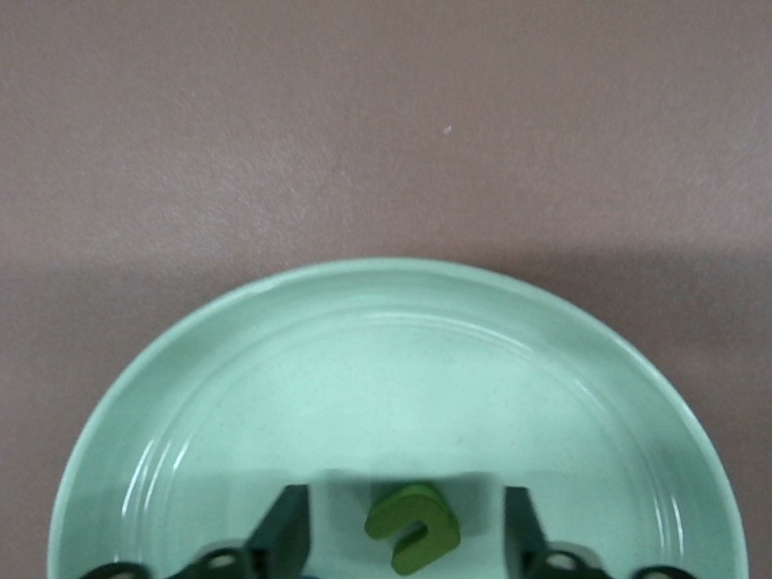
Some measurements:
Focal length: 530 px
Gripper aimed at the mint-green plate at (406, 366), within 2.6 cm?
nope
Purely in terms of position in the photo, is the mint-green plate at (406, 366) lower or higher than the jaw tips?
higher
